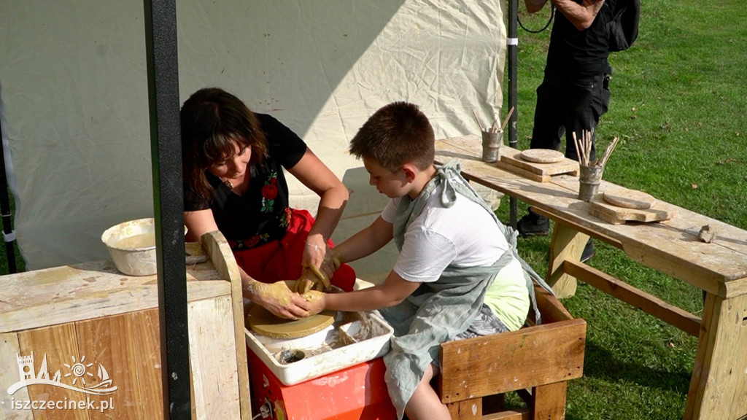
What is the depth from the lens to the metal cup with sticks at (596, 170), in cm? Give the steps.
Opposite edges: (593, 132), (579, 199)
True size across the line of sight ≈ 26.8 cm
Apparent size = √((593 − 579)² + (199 − 132)²) = 68 px
Focal length ≈ 670 px
Distance = focal length × true size / apparent size = 670 × 26.8 / 68 = 264.1 cm
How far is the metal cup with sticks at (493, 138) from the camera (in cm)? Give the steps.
Opposite edges: (494, 113), (494, 163)
True size across the line of sight ≈ 23.8 cm
Apparent size = 163 − 113 = 50 px
Distance = focal length × true size / apparent size = 670 × 23.8 / 50 = 318.9 cm
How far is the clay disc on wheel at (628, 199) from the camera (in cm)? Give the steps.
Opposite edges: (602, 196), (655, 201)
True size across the line of sight ≈ 20.0 cm
Apparent size = √((655 − 602)² + (201 − 196)²) = 53 px
Distance = focal length × true size / apparent size = 670 × 20.0 / 53 = 252.8 cm
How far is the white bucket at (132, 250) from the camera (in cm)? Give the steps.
Opposite edges: (132, 220), (132, 276)
True size across the line of sight ≈ 16.0 cm
Apparent size = 276 − 220 = 56 px
Distance = focal length × true size / apparent size = 670 × 16.0 / 56 = 191.4 cm
